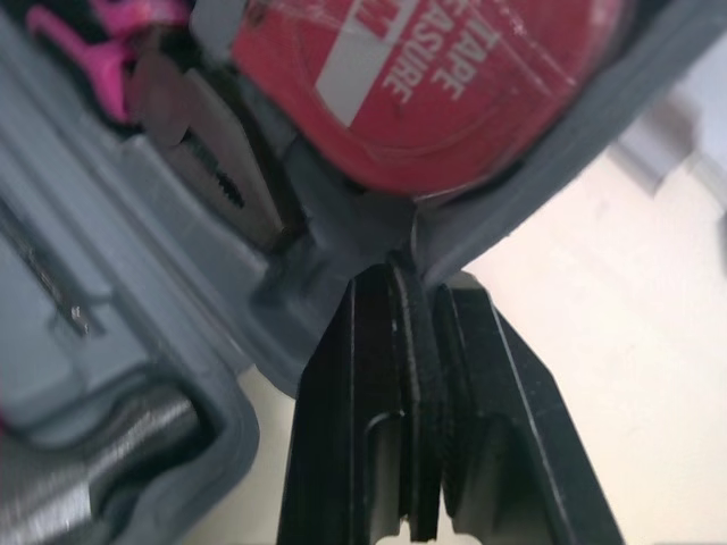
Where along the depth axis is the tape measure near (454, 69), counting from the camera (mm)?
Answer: About 62 mm
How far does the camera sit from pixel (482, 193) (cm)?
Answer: About 6.8 cm
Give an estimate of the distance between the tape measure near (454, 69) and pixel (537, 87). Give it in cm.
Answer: About 1.1 cm
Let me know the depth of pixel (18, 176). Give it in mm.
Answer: About 116 mm
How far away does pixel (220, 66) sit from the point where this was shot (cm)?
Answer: About 10.3 cm
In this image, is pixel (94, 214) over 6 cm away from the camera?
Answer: Yes
